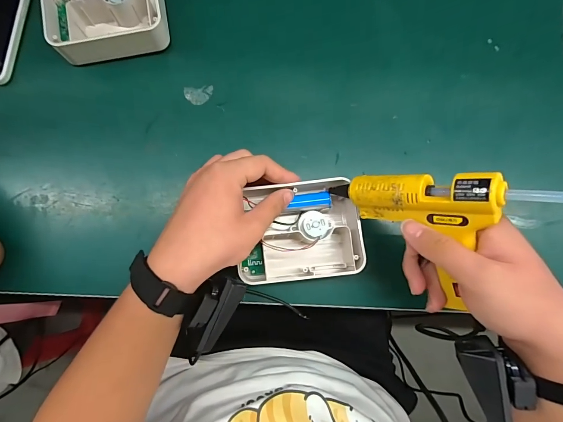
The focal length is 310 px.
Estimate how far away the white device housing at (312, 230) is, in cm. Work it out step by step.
Edge pixels: (238, 265), (366, 264)
Actual span ≈ 13.7 cm
Span in the image = √((366 - 238)² + (265 - 264)²) = 128 px
Distance from the camera = focal length · actual span / span in the image = 310 · 13.7 / 128 = 33.2 cm
